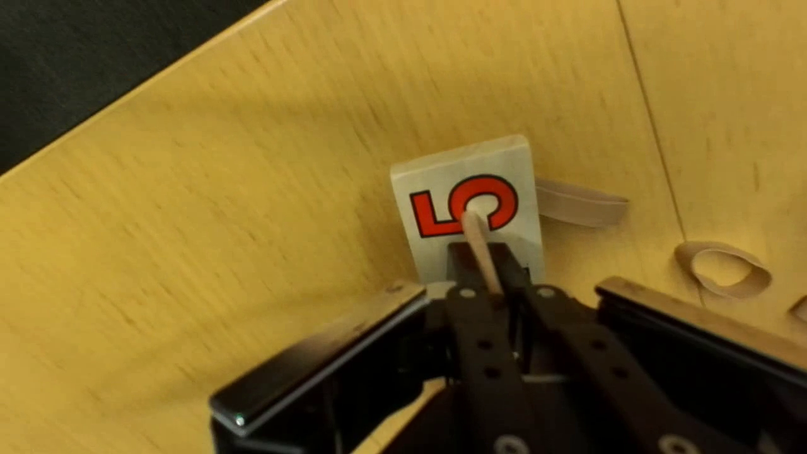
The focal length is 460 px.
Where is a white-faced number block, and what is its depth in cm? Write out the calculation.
Position in the image: (475, 177)
Edge pixels: (403, 224), (537, 207)
Size in pixels = √((537 - 403)² + (224 - 207)²) = 135 px
True size ≈ 5.3 cm
Distance from the camera = focal length × true size / size in pixels = 460 × 5.3 / 135 = 18.1 cm
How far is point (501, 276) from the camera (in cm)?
15.0
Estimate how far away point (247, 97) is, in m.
0.20
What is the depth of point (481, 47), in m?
0.20
